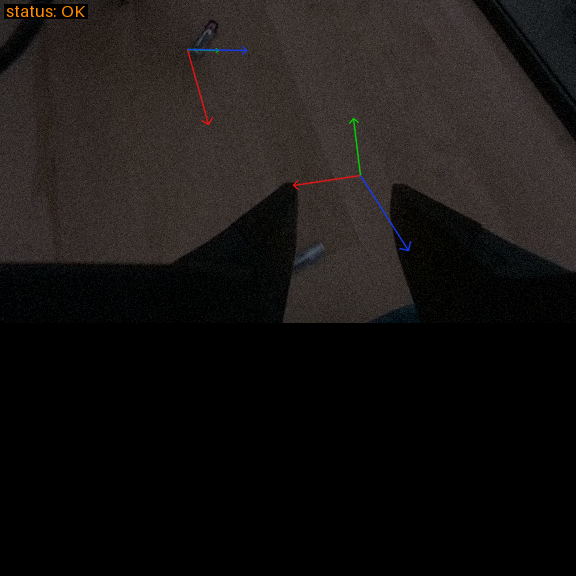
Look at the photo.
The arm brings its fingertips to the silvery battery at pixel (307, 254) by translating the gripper 1.6 centimeters left, 10.6 centimeters down and 9.9 centimeters forward.
